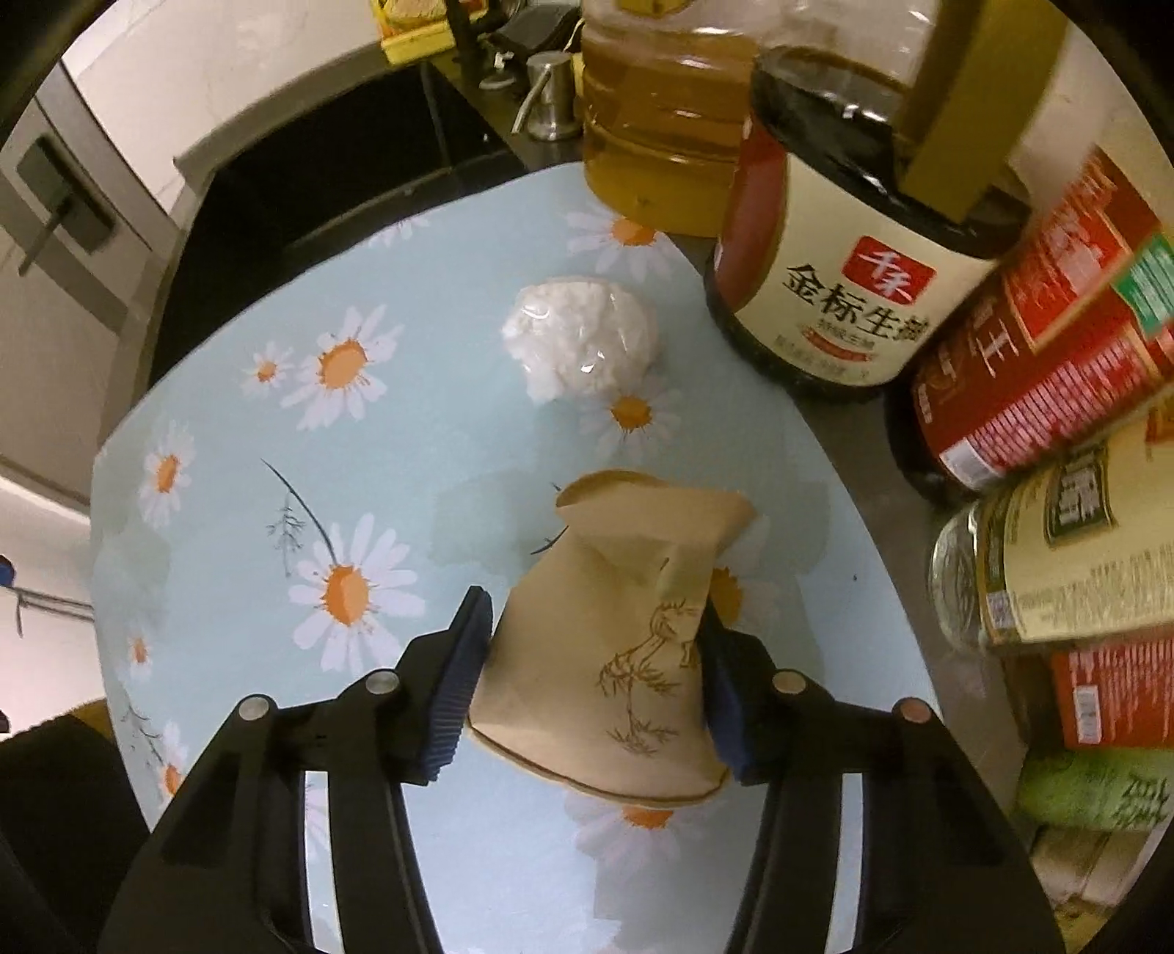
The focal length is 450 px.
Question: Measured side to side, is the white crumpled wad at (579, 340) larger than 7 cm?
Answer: No

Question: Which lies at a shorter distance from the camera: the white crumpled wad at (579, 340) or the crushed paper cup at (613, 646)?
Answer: The crushed paper cup

